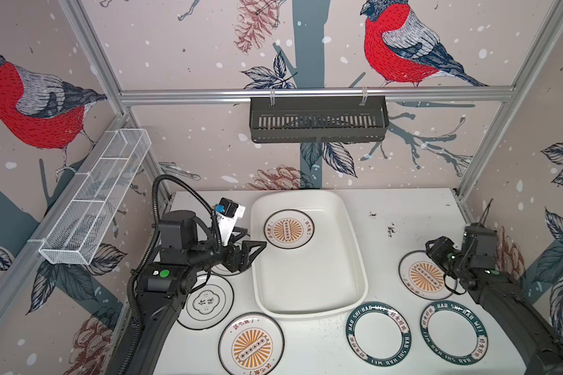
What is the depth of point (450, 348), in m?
0.842
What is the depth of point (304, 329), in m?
0.889
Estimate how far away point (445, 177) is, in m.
1.225
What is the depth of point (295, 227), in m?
1.115
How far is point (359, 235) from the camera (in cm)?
111.1
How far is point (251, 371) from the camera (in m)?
0.809
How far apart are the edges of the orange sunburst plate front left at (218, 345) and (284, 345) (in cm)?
18.2
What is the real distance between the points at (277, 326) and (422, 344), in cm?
40.5
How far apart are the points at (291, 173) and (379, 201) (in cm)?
35.6
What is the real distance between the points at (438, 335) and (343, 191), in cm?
63.1
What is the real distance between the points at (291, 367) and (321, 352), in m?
0.090
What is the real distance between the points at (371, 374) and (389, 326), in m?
0.144
